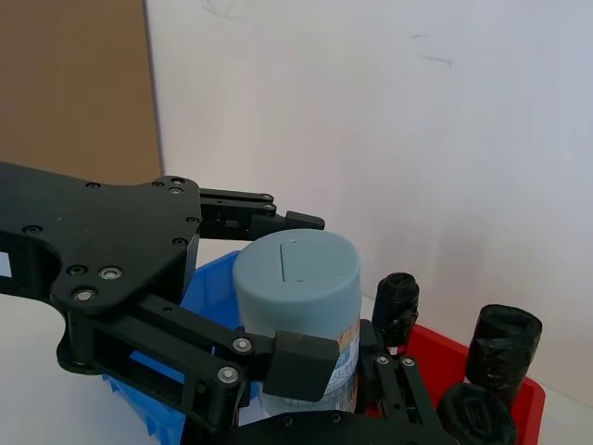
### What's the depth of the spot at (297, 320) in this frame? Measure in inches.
Roughly 4.8 in.

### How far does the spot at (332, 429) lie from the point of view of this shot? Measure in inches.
Roughly 4.4 in.

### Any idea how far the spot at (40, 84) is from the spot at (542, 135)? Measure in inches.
Roughly 29.3 in.

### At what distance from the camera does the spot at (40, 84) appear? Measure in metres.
Roughly 0.616 m.

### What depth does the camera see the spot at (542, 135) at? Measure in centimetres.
Roughly 37.0 cm.

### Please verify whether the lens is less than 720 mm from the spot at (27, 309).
Yes.

